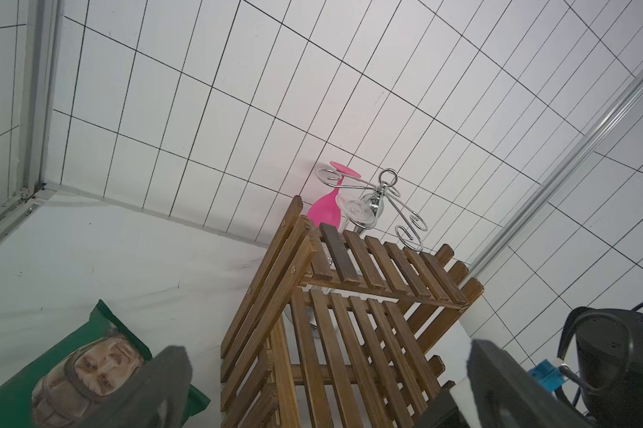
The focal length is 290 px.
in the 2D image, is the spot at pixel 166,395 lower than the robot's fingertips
yes

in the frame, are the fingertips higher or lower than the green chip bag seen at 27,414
higher

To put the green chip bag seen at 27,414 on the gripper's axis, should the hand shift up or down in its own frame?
down

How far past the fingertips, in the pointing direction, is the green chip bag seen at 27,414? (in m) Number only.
0.091

